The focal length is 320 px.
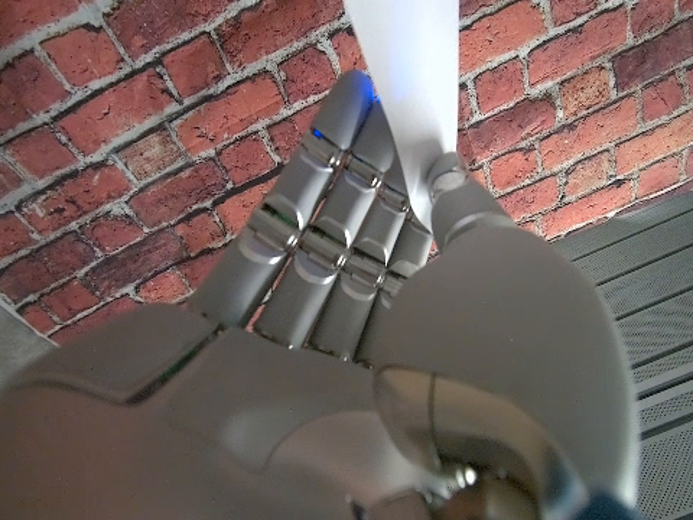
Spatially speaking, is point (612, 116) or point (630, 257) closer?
point (612, 116)

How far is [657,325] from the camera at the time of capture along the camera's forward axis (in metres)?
1.169

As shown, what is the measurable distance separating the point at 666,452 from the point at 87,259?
1.588 metres

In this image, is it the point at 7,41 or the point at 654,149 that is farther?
the point at 654,149

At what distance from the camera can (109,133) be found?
54.8 cm

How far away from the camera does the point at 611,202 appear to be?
60.7 centimetres

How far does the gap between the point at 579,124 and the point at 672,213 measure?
1545 mm

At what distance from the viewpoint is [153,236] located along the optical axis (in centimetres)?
62.8

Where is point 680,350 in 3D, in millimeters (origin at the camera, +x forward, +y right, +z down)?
(1071, 1212, 302)

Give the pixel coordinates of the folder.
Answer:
(403,65)

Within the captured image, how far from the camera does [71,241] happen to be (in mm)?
615

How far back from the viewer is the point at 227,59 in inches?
19.96

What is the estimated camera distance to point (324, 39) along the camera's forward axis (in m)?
0.495

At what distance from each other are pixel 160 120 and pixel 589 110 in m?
0.727

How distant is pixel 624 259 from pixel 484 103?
1446mm

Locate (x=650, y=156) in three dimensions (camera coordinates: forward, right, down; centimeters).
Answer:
(57.7, 57.8, -18.1)

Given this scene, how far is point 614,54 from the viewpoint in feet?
1.715

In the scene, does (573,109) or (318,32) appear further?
(573,109)
